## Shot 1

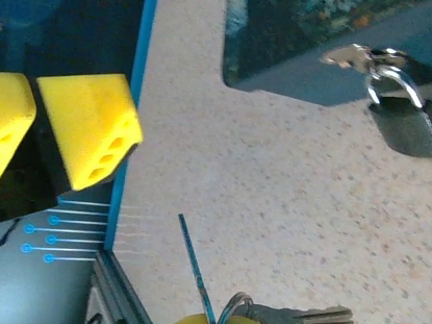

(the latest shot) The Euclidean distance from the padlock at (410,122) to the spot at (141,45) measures 604 mm.
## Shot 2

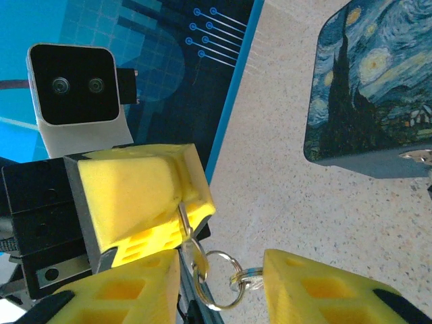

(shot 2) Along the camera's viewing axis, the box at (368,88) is 169 mm out.
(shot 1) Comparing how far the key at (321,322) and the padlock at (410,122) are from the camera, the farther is the padlock.
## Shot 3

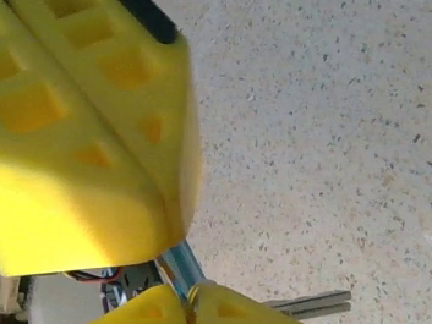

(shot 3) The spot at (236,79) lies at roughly 338 mm from the camera.
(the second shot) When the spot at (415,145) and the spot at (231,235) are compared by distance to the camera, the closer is the spot at (415,145).
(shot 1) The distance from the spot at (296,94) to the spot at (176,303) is 283 mm.
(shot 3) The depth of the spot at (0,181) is 74 mm.
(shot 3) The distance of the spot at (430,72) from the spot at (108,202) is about 179 mm.
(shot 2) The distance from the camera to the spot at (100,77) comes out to 152 mm.
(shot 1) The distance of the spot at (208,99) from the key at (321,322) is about 332 mm.
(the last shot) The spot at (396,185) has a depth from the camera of 225 mm.
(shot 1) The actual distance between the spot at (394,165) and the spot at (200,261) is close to 229 mm.
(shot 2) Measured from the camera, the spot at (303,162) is 331 mm away.
